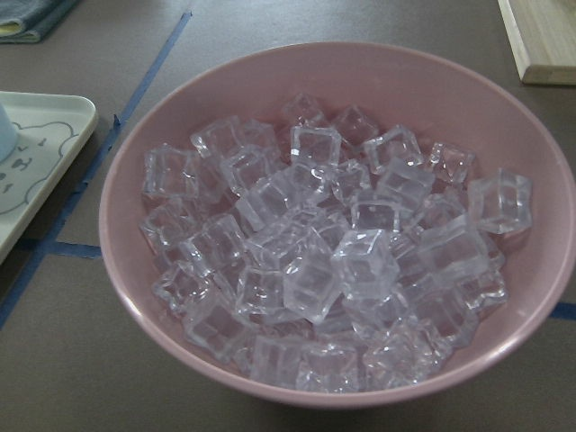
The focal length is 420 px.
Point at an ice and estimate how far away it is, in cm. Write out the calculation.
Position in the image: (499, 197)
Edges: (499, 168), (499, 233)
Span in the image = 233 − 168 = 65 px
Real span ≈ 3.1 cm
Depth = focal length × real span ÷ span in the image = 420 × 3.1 ÷ 65 = 20.0 cm
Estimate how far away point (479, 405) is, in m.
0.213
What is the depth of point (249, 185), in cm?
23.1
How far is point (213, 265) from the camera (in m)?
0.202
